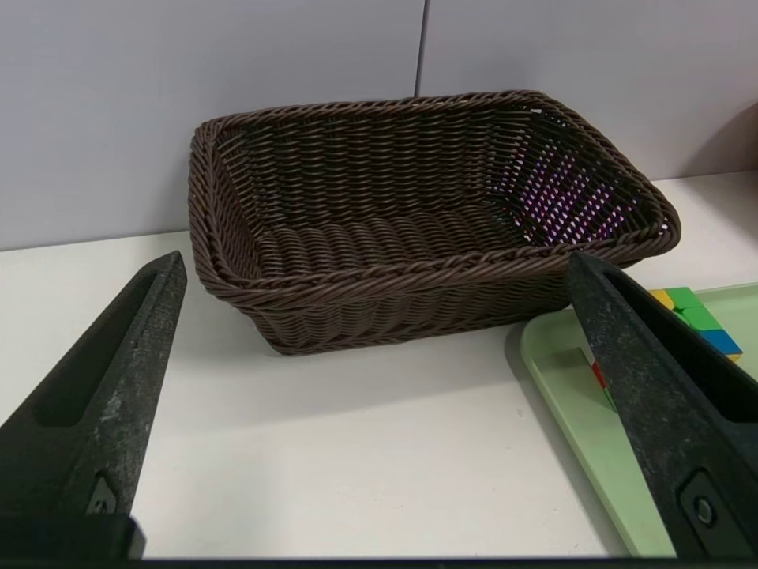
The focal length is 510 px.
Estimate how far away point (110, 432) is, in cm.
7.7
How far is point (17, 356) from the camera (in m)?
0.364
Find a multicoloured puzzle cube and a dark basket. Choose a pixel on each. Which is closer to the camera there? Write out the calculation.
Multicoloured puzzle cube: pixel (679, 299), depth: about 31.9 cm
Dark basket: pixel (395, 216), depth: about 46.1 cm
Depths: 31.9 < 46.1
Closer: multicoloured puzzle cube
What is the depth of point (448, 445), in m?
0.311
